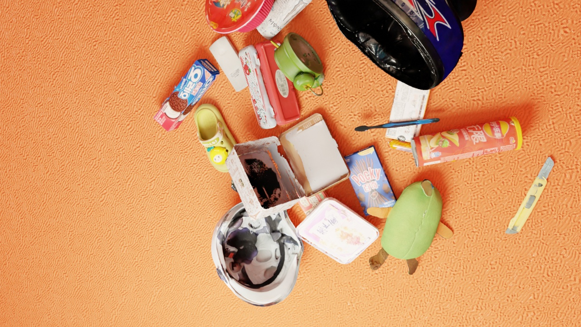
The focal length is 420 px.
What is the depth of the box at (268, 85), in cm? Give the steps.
Edge pixels: (258, 43), (282, 125)
Physical size across the line of sight ≈ 20.7 cm
Size in the image = √((282 − 258)² + (125 − 43)²) = 85 px
Distance from the camera = focal length × physical size ÷ size in the image = 420 × 20.7 ÷ 85 = 102.3 cm
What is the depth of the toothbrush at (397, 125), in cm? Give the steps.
Edge pixels: (354, 129), (439, 119)
Physical size across the line of sight ≈ 19.6 cm
Size in the image = √((439 − 354)² + (129 − 119)²) = 86 px
Distance from the camera = focal length × physical size ÷ size in the image = 420 × 19.6 ÷ 86 = 95.7 cm
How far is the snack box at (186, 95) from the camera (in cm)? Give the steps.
Edge pixels: (211, 63), (161, 126)
Physical size across the line of sight ≈ 20.8 cm
Size in the image = √((211 − 161)² + (126 − 63)²) = 80 px
Distance from the camera = focal length × physical size ÷ size in the image = 420 × 20.8 ÷ 80 = 109.2 cm
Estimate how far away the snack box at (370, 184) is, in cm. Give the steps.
Edge pixels: (357, 151), (381, 207)
Physical size across the line of sight ≈ 14.8 cm
Size in the image = √((381 − 357)² + (207 − 151)²) = 61 px
Distance from the camera = focal length × physical size ÷ size in the image = 420 × 14.8 ÷ 61 = 101.9 cm
